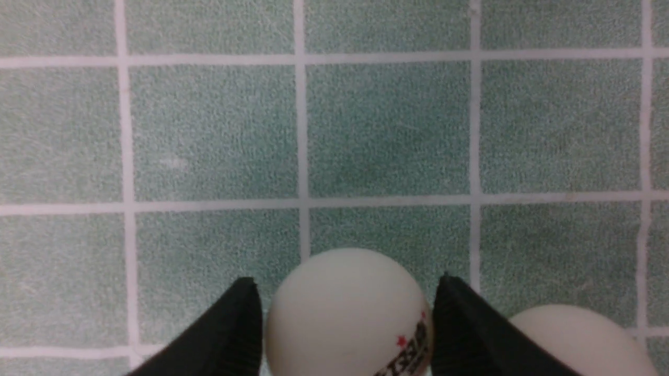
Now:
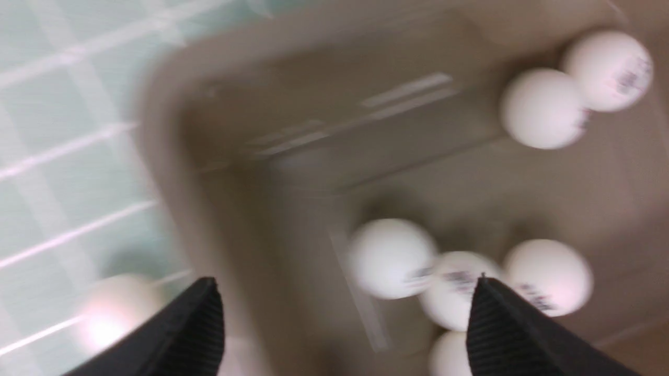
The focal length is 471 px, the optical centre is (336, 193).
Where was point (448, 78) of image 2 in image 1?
out of view
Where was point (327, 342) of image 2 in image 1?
out of view
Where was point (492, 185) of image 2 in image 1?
out of view
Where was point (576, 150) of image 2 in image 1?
out of view
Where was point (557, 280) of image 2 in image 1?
out of view
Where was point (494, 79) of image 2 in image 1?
out of view
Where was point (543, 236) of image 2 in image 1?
out of view
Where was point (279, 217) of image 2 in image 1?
out of view
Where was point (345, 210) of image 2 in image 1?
out of view
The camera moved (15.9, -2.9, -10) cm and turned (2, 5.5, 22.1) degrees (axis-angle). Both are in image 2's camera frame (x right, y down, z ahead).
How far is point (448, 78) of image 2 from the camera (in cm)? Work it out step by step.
Same point in image 1: out of view, so can't triangulate
Estimated depth ≈ 25.1 cm
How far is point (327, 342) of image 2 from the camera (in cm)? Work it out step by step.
Same point in image 1: out of view, so can't triangulate
Estimated depth ≈ 24.6 cm
